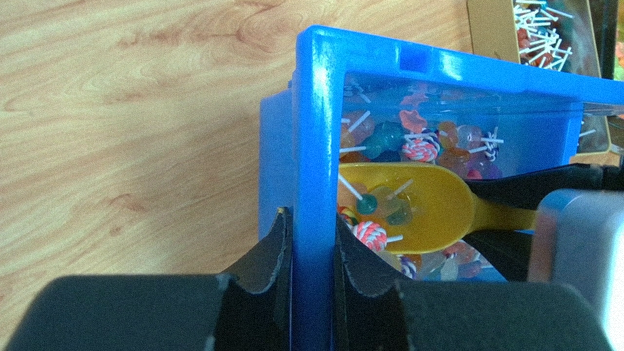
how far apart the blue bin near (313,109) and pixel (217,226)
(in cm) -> 17.4
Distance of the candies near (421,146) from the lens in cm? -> 21.9
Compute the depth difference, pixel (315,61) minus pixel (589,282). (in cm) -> 2.6
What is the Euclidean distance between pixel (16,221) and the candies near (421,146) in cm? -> 27.4
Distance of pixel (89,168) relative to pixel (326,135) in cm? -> 20.3
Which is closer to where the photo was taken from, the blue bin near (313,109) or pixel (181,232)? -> blue bin near (313,109)
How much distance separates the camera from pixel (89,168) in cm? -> 22.1
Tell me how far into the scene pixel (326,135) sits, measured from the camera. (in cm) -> 10.0
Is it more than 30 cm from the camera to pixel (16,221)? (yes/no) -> No.
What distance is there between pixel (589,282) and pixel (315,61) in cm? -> 9.0
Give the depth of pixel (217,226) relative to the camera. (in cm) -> 24.4
